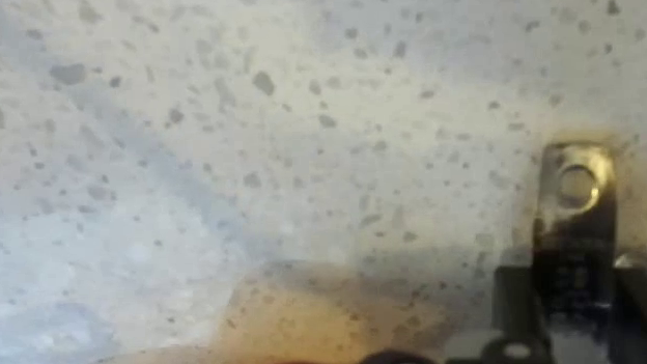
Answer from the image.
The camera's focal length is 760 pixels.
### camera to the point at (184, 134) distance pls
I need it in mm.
163 millimetres

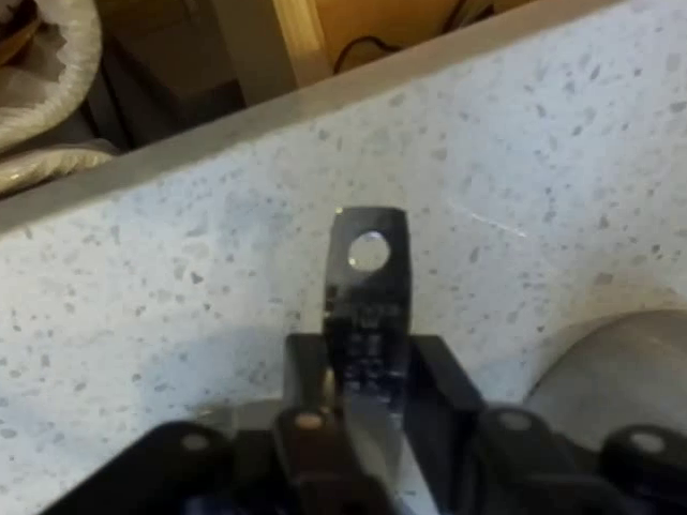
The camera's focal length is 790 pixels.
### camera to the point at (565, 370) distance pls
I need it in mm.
227 millimetres

